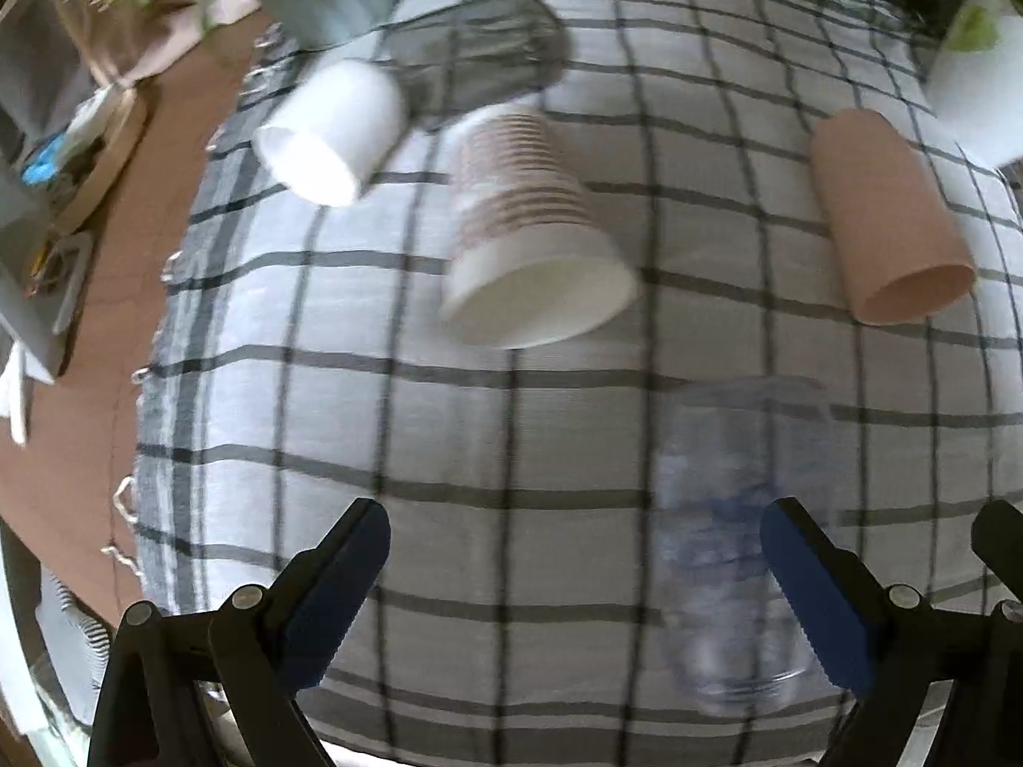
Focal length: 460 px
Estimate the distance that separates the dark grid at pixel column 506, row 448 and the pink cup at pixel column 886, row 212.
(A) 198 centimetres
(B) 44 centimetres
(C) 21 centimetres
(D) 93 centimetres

C

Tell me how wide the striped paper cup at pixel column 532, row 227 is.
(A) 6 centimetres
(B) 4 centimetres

A

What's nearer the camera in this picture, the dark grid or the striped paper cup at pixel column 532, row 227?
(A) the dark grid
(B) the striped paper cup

B

